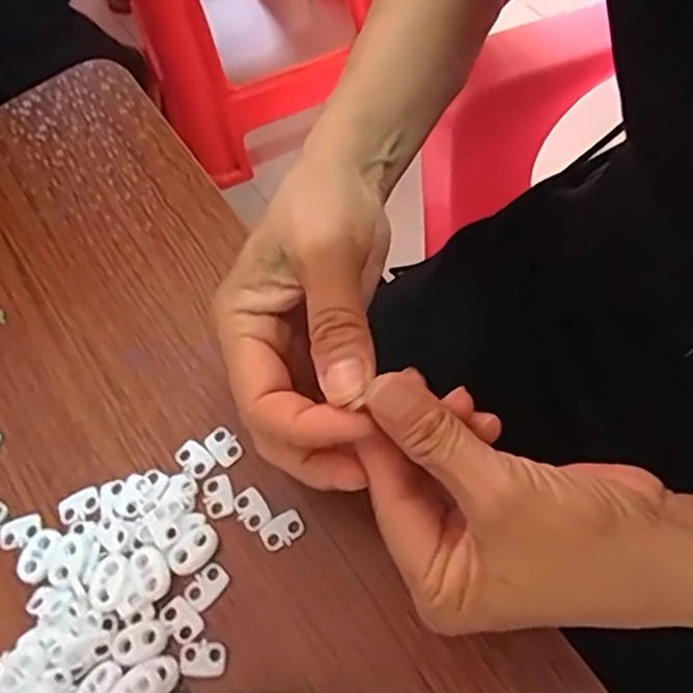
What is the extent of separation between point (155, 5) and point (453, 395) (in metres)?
0.842

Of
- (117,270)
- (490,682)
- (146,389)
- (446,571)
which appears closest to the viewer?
(446,571)

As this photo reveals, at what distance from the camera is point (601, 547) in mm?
202

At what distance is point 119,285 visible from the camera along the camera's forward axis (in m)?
0.376

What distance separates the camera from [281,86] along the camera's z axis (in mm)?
931

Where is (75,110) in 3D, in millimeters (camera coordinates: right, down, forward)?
(-175, -153, 438)

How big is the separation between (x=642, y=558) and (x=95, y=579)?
222 millimetres

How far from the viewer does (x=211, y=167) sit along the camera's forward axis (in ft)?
3.386

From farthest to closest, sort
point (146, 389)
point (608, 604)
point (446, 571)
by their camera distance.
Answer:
point (146, 389) → point (446, 571) → point (608, 604)

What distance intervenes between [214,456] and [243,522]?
3.4 centimetres

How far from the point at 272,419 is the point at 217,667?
11.8 centimetres

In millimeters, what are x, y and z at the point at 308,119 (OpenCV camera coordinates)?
(-62, -373, 1085)

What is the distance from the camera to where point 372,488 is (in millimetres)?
239

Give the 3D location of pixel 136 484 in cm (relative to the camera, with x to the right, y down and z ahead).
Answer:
(-9.6, 6.3, 32.0)

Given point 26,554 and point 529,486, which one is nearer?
point 529,486

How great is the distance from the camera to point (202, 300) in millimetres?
363

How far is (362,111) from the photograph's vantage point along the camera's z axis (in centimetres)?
30.2

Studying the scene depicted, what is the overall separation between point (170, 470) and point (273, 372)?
10.6cm

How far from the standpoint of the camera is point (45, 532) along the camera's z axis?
12.47 inches

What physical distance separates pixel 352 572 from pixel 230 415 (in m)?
0.094

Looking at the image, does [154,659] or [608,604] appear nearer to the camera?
[608,604]

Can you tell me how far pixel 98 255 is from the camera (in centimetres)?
38.9

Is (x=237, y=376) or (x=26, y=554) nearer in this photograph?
(x=237, y=376)
